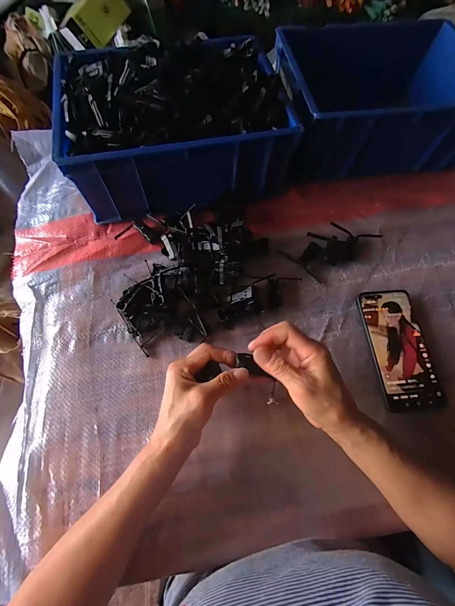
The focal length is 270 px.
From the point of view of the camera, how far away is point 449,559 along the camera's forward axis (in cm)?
25.7

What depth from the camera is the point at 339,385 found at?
0.261m

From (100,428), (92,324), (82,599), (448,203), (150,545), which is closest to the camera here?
(82,599)

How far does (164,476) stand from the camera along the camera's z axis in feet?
0.864

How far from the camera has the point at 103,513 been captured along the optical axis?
0.247 meters

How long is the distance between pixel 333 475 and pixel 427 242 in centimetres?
39.7

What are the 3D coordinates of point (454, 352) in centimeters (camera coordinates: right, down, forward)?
(32.0, 7.0, 38.7)

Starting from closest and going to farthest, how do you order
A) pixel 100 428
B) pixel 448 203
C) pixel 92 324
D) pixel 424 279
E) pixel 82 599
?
pixel 82 599, pixel 100 428, pixel 92 324, pixel 424 279, pixel 448 203

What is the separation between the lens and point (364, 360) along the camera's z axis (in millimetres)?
378

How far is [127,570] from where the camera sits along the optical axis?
270mm

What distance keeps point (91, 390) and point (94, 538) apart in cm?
16.0

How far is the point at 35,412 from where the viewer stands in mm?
348

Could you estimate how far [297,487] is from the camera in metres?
0.311

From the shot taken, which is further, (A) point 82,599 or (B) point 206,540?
(B) point 206,540

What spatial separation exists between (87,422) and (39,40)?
1.536 metres

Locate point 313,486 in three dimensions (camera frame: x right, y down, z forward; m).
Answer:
(0.098, 0.209, 0.312)

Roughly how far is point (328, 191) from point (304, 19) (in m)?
1.347

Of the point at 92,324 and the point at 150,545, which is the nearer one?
the point at 150,545

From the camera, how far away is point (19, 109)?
96.1 cm

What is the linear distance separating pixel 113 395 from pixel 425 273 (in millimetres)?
499

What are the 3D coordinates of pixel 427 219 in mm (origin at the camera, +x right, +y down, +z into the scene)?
(351, -147, 482)

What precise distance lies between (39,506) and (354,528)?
34.4 cm

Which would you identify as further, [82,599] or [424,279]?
[424,279]
